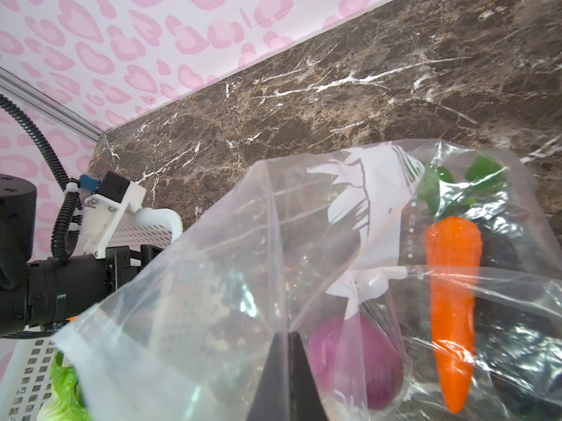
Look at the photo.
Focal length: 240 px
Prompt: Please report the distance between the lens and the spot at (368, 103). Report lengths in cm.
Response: 32.6 cm

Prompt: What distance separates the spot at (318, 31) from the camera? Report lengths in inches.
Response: 16.8 in

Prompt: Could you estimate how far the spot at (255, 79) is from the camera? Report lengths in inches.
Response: 18.1 in

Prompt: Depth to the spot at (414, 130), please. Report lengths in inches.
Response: 11.1 in

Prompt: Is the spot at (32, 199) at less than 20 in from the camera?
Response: yes

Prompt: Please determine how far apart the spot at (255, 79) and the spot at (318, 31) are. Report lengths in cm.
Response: 13.8 cm

